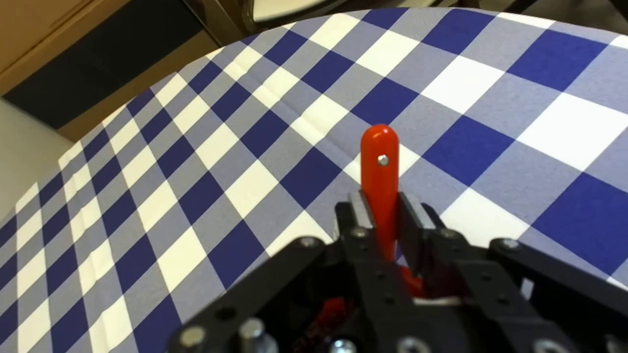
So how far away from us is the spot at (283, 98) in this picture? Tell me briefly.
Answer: 36.1 centimetres or so.
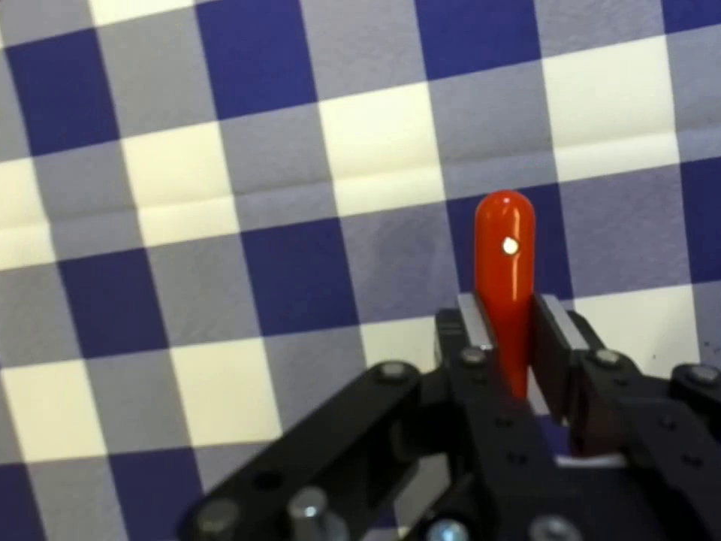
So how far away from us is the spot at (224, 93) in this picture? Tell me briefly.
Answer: 21.4 centimetres or so.
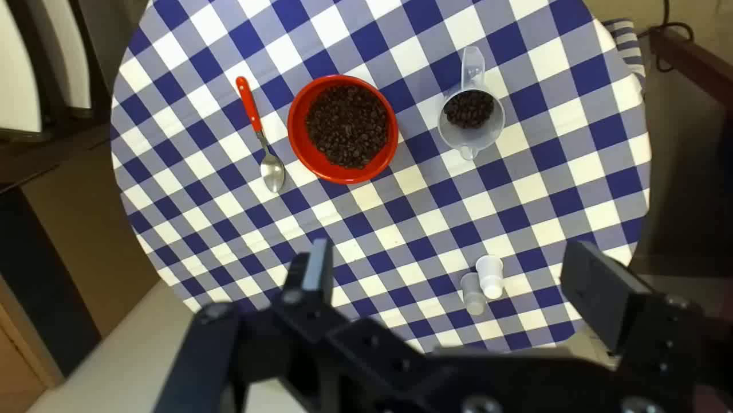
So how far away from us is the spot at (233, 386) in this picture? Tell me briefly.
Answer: 8.8 centimetres or so.
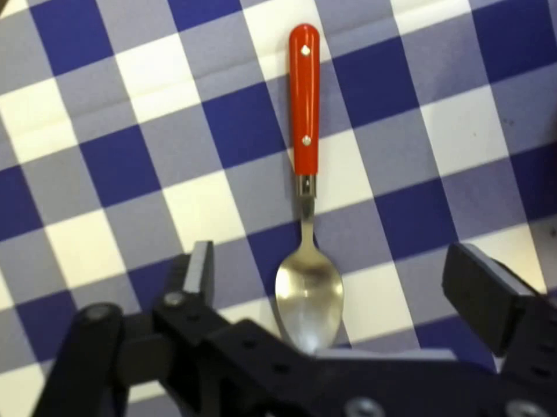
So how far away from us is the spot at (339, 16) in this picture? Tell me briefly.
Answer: 24.9 centimetres or so.
